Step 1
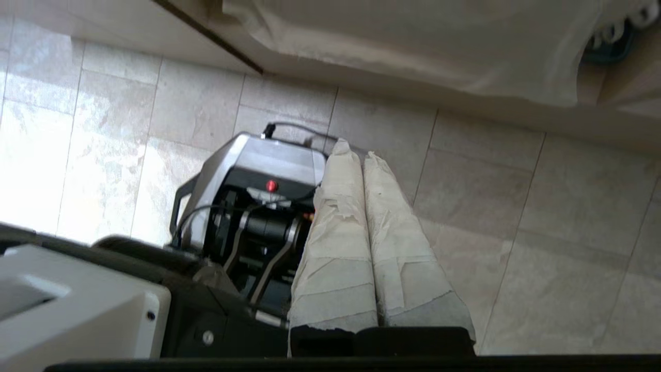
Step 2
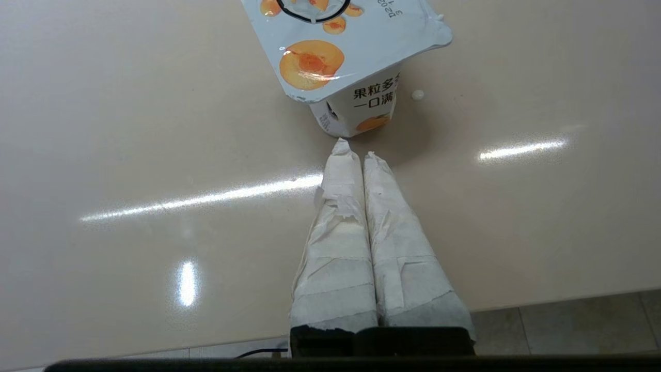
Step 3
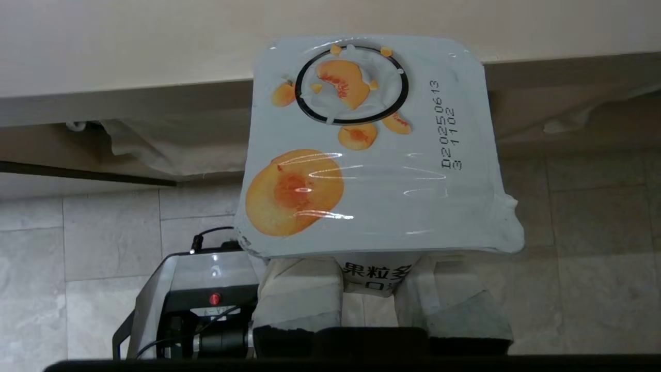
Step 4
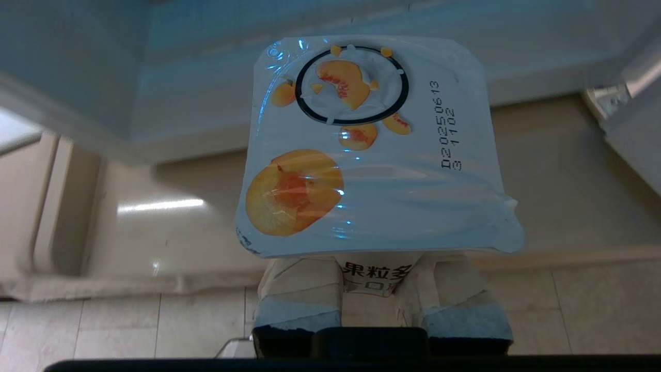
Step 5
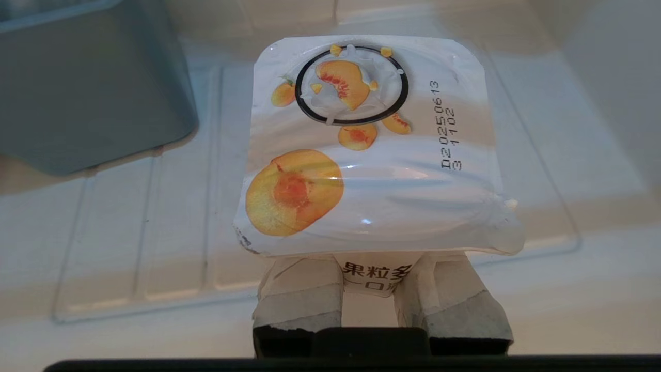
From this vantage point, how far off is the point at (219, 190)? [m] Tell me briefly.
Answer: About 0.283 m from the camera.
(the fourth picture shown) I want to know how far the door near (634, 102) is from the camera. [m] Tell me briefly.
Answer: That's 0.176 m.
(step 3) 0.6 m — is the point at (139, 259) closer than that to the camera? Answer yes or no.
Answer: no
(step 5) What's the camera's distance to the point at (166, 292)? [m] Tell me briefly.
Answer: About 0.249 m from the camera.
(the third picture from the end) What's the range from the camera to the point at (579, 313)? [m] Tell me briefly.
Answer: Its depth is about 1.138 m.
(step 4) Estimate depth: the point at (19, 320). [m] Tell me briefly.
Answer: The depth is 1.308 m.
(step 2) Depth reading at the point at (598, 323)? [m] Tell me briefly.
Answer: It's roughly 0.940 m from the lens.
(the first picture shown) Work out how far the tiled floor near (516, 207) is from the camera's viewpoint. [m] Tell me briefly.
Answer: 1.053 m, roughly.
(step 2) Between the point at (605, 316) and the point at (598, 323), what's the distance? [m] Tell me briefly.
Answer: About 0.028 m apart.
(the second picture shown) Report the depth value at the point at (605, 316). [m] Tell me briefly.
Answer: It's 0.943 m away.
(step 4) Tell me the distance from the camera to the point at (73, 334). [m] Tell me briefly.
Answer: I'd say 1.251 m.
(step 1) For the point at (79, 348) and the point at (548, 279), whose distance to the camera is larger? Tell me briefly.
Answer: the point at (548, 279)
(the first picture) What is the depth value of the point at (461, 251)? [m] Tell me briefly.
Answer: Maybe 1.101 m.
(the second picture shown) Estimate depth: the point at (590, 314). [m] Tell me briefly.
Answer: That's 0.946 m.
